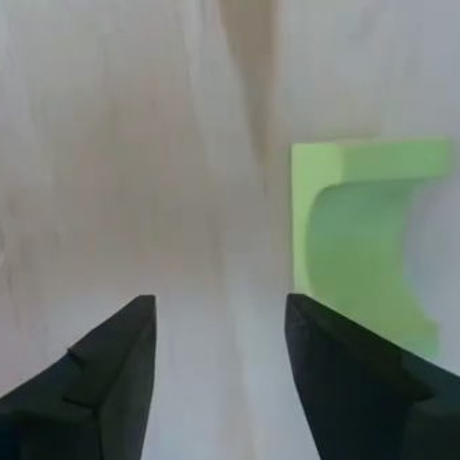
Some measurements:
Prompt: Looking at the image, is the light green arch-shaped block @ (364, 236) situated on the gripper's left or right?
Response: right

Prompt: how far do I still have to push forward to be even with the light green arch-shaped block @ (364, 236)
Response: 3.7 centimeters

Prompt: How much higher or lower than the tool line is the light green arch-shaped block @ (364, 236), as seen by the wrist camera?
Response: 0.8 centimeters up

